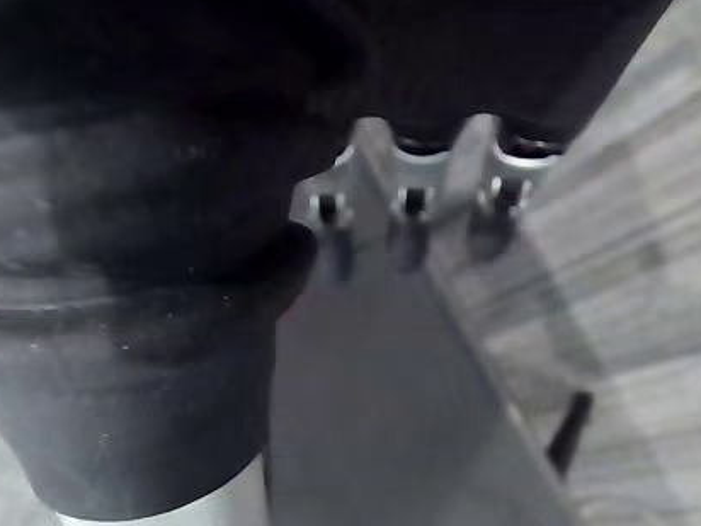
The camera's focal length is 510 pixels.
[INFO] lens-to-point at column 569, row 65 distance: 7 centimetres
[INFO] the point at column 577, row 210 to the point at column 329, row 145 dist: 63 centimetres
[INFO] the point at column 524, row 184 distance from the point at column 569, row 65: 7 centimetres
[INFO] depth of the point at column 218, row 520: 7 centimetres
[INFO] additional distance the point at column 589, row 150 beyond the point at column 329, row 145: 53 centimetres
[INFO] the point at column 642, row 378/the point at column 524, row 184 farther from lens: The point at column 642, row 378
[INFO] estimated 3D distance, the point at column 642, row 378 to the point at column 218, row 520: 70 centimetres
